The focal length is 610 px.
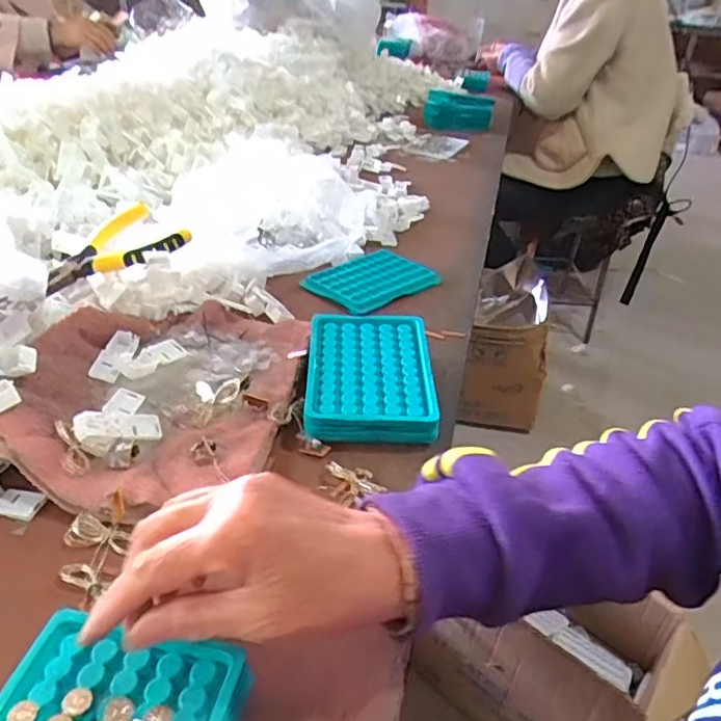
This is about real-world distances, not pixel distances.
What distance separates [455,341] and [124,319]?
295 mm

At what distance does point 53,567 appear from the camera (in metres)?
0.34

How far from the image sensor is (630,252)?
244.0cm

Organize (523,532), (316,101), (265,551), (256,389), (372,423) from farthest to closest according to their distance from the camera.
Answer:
1. (316,101)
2. (256,389)
3. (372,423)
4. (523,532)
5. (265,551)

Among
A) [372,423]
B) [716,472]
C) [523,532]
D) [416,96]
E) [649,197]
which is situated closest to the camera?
[523,532]

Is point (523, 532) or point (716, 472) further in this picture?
point (716, 472)

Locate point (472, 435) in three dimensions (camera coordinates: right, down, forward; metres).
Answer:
(0.287, 0.193, 1.556)

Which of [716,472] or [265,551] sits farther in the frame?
[716,472]

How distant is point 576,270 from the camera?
2.25 m

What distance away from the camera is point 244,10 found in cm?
123.5

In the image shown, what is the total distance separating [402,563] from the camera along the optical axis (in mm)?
258

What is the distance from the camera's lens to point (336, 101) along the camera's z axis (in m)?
1.14

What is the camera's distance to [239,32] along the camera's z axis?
129.3cm

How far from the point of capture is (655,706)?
71.1cm

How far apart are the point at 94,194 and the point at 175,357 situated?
0.37 meters

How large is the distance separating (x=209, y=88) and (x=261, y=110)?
0.295 ft

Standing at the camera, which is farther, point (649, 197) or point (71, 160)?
point (649, 197)

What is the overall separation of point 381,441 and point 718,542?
0.21 meters

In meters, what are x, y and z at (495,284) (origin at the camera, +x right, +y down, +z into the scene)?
(0.377, -0.214, 1.698)

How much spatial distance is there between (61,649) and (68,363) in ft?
0.76

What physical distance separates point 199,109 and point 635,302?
69.15 inches

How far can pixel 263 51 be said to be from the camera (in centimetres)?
118.7

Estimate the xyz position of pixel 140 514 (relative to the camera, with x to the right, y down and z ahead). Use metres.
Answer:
(-0.132, 0.093, 0.365)
